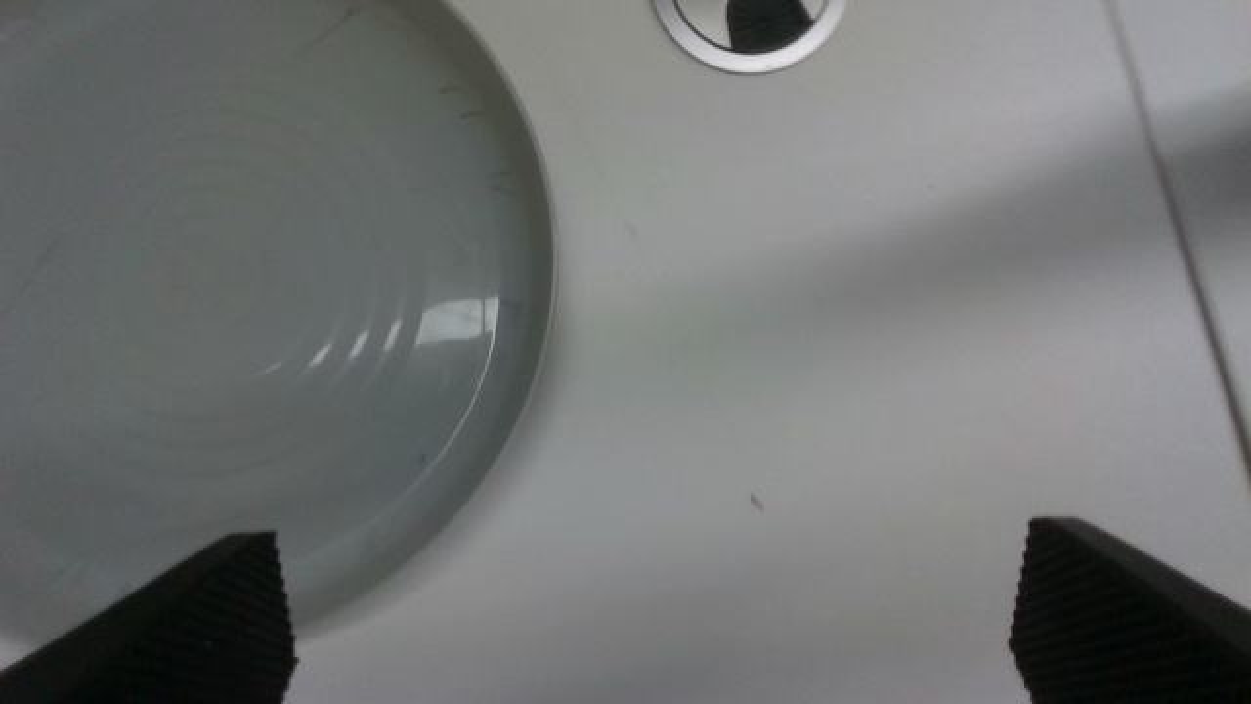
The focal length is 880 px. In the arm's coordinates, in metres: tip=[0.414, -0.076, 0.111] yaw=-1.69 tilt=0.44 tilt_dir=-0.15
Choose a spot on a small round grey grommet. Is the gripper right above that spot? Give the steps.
Small round grey grommet: at (745, 36)
Spot straight below the gripper: (643, 505)
Gap right in the image ≈ 0.027 m
Gap up in the image ≈ 0.129 m
Image right, in the arm's axes = (cos(yaw), sin(yaw)) = (cos(-1.69), sin(-1.69)) = (-0.119, -0.993)
Image up, in the arm's axes = (-sin(yaw), cos(yaw)) = (0.993, -0.119)
Move = gap right × image right + gap up × image up = 0.027 × (-0.119, -0.993) + 0.129 × (0.993, -0.119) = (0.125, -0.042) m
New position = tip + move = (0.414, -0.076) + (0.125, -0.042) = (0.539, -0.118) m
Length of the move = √(0.125² + (-0.042)²) = 0.132 m
Lined up (within 0.02 m)? 0.132 ≥ 0.02, so no
